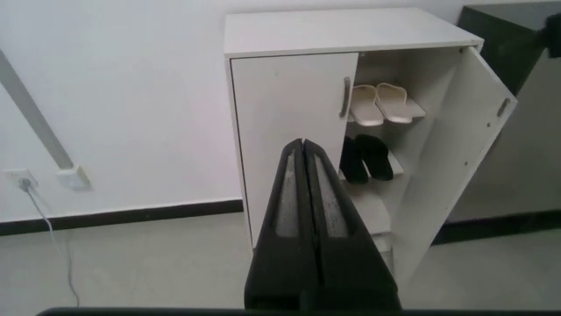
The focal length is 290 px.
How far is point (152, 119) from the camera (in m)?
0.81
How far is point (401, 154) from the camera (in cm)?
81.6
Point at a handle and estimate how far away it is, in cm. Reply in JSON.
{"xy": [347, 79], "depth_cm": 51.5}
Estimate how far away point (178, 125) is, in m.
0.83
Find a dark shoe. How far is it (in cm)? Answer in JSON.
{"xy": [371, 146], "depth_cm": 86.1}
